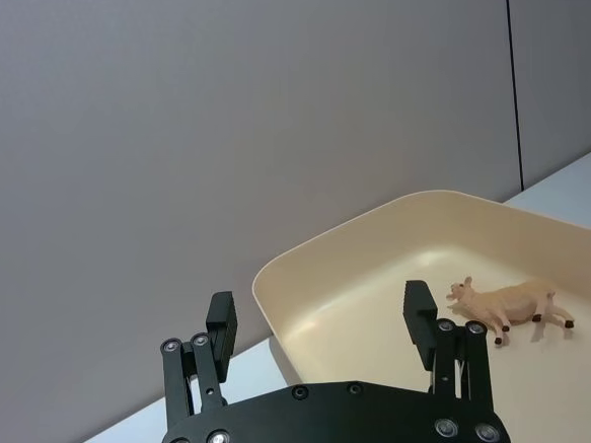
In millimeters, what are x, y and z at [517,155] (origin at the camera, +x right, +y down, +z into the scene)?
(296, -88, 524)

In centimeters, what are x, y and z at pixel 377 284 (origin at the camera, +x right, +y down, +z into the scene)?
(9.1, 7.0, 44.2)

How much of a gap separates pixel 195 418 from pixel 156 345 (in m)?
0.288

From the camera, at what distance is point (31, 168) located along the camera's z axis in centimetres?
29.9

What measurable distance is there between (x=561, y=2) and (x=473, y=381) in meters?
0.543

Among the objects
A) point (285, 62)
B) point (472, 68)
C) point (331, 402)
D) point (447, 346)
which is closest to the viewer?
point (331, 402)

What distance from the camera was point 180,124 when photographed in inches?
13.22

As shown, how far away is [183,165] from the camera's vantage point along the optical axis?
34.6 cm

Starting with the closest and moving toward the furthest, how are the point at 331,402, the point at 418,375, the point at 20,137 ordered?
the point at 331,402
the point at 20,137
the point at 418,375

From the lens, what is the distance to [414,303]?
0.557 ft

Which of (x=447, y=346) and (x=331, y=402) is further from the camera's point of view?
(x=447, y=346)

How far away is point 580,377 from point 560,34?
431 millimetres

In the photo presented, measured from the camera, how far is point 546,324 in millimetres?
328

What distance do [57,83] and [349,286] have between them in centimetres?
32.5

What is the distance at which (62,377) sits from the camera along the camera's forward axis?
1.150ft

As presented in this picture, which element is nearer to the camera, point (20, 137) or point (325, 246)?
point (20, 137)

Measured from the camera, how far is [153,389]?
0.392 meters

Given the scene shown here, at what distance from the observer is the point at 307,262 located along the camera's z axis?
0.417 metres

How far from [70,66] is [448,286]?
38.7cm

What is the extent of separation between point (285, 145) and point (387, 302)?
191 mm

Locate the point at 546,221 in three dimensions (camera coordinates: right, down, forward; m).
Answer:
(0.210, 0.000, 0.329)

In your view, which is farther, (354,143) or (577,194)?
(577,194)

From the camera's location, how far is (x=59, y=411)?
14.07 inches
